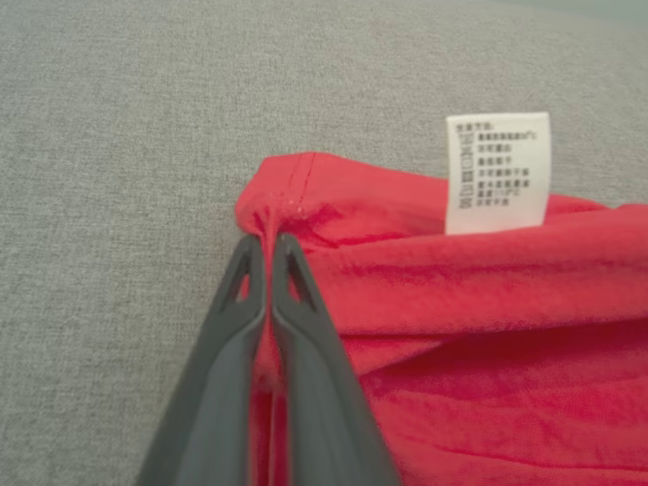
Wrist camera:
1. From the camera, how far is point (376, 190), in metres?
The estimated depth of point (376, 190) from the camera is 0.148 m.
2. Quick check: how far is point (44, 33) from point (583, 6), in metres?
The straight-line distance between point (44, 33) and point (583, 6) is 0.820 m.
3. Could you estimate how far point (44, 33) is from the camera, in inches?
Seen from the camera, point (44, 33) lies at a depth of 8.4 in.
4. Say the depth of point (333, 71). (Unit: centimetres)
The camera sees point (333, 71) at a depth of 23.5 cm.
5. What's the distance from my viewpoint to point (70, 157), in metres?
Looking through the camera, point (70, 157) is about 0.161 m away.
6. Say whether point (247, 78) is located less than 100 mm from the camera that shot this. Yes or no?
no
